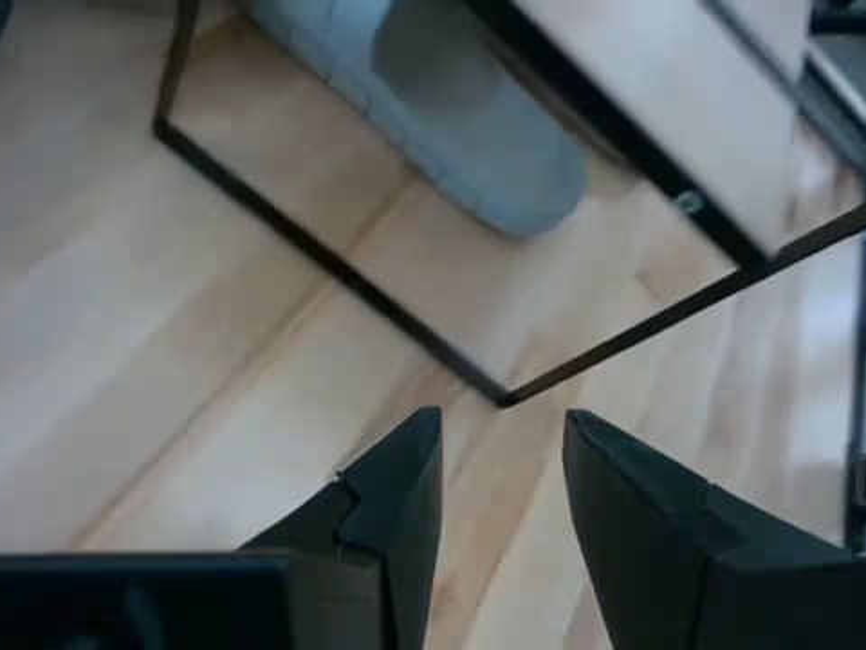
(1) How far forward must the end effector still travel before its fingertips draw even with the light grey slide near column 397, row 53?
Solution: 8.9 in
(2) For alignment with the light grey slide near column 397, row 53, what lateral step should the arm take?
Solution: left: 1.5 in
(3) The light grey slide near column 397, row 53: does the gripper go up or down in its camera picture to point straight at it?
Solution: up
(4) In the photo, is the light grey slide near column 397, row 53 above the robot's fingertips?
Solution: yes
